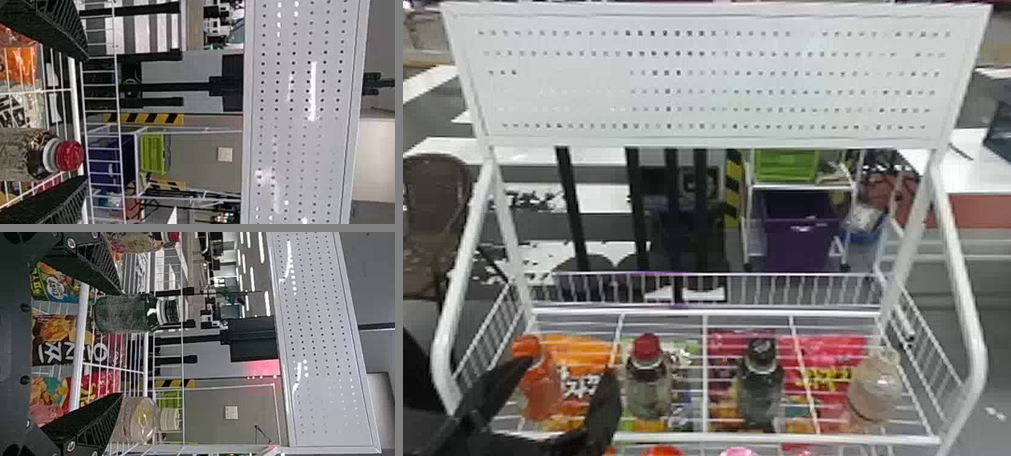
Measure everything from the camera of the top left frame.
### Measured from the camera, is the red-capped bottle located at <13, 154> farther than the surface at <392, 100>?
Nope

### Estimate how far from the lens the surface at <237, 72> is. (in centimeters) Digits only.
139.6

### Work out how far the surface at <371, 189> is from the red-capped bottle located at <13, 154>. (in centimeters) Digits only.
248.4

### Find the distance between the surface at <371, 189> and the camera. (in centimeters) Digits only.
204.5

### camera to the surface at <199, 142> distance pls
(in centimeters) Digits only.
220.1

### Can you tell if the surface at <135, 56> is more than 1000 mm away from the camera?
Yep

